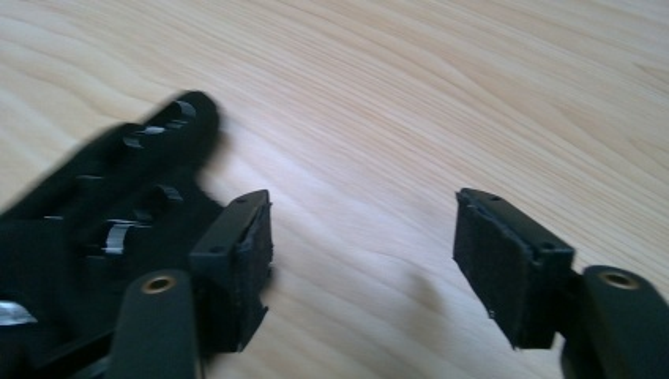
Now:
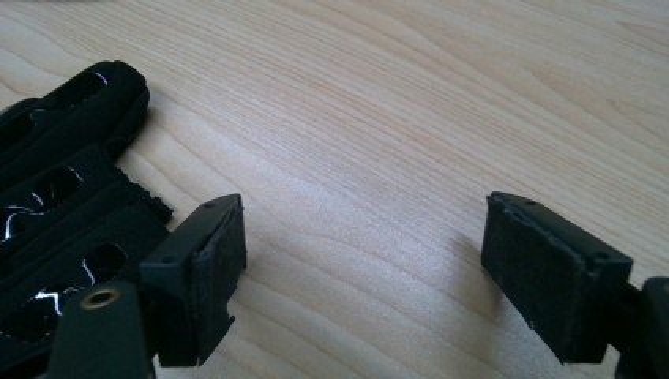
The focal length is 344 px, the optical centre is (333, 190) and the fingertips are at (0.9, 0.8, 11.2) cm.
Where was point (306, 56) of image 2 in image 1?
[357, 87]
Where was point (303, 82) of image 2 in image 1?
[355, 112]
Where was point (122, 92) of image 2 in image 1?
[202, 118]
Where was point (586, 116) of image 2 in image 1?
[608, 151]
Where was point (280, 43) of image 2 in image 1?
[332, 74]
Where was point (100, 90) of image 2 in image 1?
[183, 116]
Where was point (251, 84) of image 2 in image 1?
[309, 112]
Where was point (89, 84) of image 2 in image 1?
[176, 111]
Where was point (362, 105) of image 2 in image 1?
[408, 134]
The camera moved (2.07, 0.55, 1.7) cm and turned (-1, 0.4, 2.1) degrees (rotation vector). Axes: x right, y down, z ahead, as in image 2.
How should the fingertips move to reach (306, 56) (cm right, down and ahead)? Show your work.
In image 1: (357, 87)
Lens distortion: small
With the camera's turn undone = (357, 87) rotated by (1, -0.4, -2.1) degrees = (351, 80)
Shift in x = 351 − 306 = 45 px
Pixels from centre = 351 − 333 = 18 px
Depth = (focal length × move right − pixels from centre × move ahead) / shift = (344 × 2.07 − 18 × 1.7) / 45 = (712.08 − 30.6) / 45 = 681.48 / 45 = 15.1 cm
Right of the camera = (x − centre x) × depth / focal length = (306 − 333) × 15.1 / 344 = -1.2 cm
Down from the camera = (y − centre y) × depth / focal length = (56 − 190) × 15.1 / 344 = -5.9 cm
Offset = (right, down, depth) − fingertips = (-1.2, -5.9, 15.1) − (0.9, 0.8, 11.2) = (-2.1, -6.7, 3.9) cm
Between the fingers? no
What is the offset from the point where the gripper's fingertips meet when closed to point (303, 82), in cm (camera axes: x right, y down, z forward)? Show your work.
In image 1: (355, 112)
Lens distortion: small
With the camera's turn undone = (355, 112) rotated by (1, -0.4, -2.1) degrees = (350, 105)
Shift in x = 350 − 303 = 47 px
Pixels from centre = 350 − 333 = 17 px
Depth = (focal length × move right − pixels from centre × move ahead) / shift = (344 × 2.07 − 17 × 1.7) / 47 = (712.08 − 28.9) / 47 = 683.18 / 47 = 14.5 cm
Right of the camera = (x − centre x) × depth / focal length = (303 − 333) × 14.5 / 344 = -1.3 cm
Down from the camera = (y − centre y) × depth / focal length = (82 − 190) × 14.5 / 344 = -4.6 cm
Offset = (right, down, depth) − fingertips = (-1.3, -4.6, 14.5) − (0.9, 0.8, 11.2) = (-2.2, -5.4, 3.3) cm
Between the fingers? no
